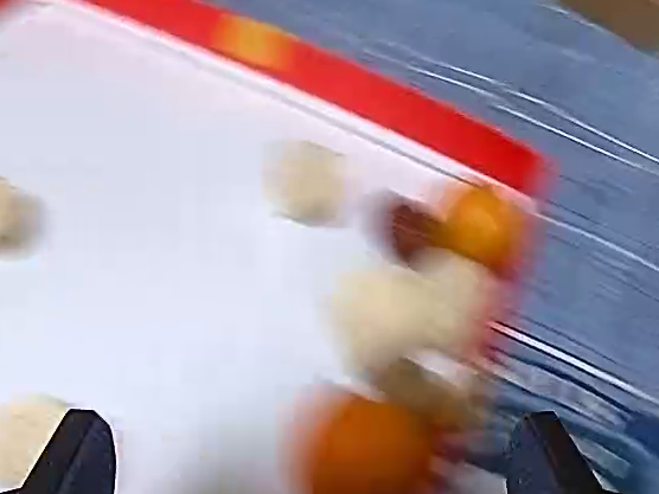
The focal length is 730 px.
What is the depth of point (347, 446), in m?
0.170
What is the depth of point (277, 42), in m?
0.305
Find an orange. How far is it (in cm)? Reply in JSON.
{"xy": [363, 454], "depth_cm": 16.9}
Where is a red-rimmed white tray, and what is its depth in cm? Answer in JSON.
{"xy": [165, 305], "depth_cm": 22.3}
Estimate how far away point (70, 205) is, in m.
0.245
